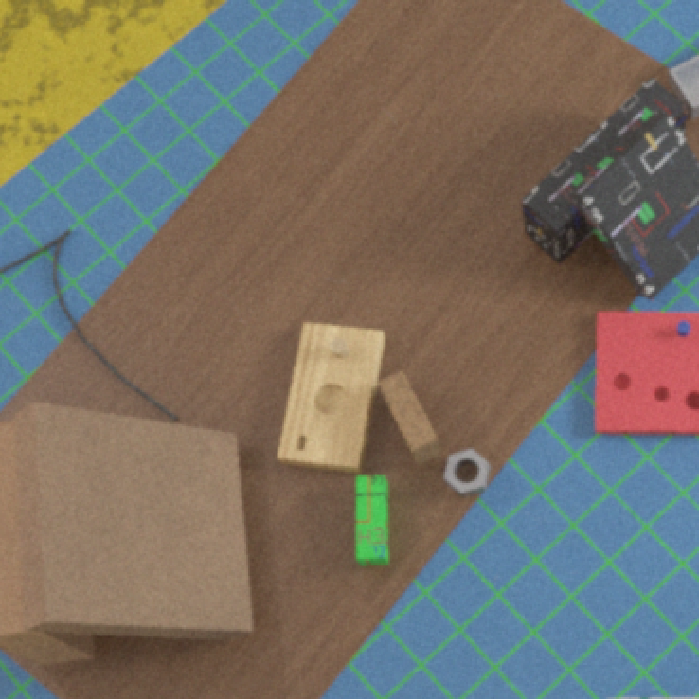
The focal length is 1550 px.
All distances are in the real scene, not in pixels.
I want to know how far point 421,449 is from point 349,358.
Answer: 0.08 m
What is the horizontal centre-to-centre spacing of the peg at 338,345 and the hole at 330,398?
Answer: 0.03 m
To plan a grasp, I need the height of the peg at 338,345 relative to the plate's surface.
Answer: 0.01 m
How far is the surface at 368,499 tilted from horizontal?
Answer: 0°
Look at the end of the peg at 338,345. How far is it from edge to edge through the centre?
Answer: 0.01 m
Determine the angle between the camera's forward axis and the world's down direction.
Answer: 22°
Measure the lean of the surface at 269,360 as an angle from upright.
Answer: 90°
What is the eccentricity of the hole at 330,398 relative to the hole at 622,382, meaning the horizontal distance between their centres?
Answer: 0.19 m
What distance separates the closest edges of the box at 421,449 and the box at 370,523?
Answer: 0.02 m
